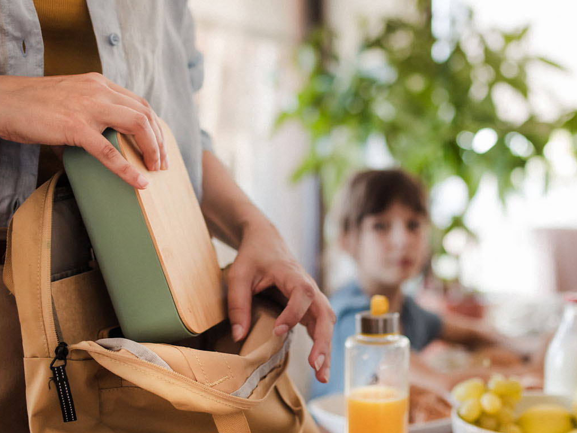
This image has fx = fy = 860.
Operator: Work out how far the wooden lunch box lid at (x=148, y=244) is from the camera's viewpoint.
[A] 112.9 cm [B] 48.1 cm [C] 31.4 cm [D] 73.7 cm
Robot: [D] 73.7 cm
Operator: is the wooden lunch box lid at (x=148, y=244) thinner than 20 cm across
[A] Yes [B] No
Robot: [A] Yes
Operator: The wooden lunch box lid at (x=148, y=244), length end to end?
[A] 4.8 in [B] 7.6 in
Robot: [B] 7.6 in
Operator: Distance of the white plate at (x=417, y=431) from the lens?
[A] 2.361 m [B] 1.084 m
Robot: [B] 1.084 m
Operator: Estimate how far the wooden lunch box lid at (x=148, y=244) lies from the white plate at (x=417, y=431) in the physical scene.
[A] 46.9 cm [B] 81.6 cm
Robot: [A] 46.9 cm
